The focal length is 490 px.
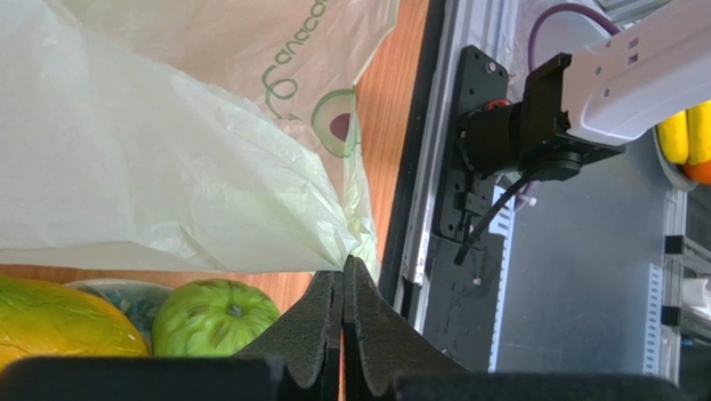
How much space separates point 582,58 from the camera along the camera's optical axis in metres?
0.351

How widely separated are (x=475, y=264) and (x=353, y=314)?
40.7 centimetres

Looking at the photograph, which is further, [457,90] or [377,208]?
[457,90]

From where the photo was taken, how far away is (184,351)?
0.235 metres

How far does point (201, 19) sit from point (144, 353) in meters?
0.185

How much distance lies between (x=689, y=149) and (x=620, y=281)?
0.222 metres

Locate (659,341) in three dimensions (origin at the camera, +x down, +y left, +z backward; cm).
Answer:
(20.7, -44.6, -72.3)

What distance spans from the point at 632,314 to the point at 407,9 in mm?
520

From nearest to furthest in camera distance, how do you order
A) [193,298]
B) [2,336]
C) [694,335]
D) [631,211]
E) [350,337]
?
[350,337] → [2,336] → [193,298] → [631,211] → [694,335]

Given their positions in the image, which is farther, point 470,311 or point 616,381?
point 470,311

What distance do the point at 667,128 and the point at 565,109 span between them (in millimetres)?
449

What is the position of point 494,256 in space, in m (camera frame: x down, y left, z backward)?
(0.057, -0.142, -0.505)

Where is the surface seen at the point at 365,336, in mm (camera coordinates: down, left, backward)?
(24, -2, -85)

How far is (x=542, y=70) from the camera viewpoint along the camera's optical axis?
39.2cm

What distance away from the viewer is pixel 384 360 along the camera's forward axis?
0.074 m

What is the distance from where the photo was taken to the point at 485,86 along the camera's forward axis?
1.673 ft

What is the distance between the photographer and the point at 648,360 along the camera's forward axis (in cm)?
70.2

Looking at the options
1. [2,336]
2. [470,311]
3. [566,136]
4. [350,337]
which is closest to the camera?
[350,337]

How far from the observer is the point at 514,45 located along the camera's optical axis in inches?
22.14

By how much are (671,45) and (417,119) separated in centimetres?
22.2

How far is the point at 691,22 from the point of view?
0.269 metres

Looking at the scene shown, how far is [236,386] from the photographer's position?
0.104 feet

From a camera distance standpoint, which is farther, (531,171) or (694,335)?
(694,335)
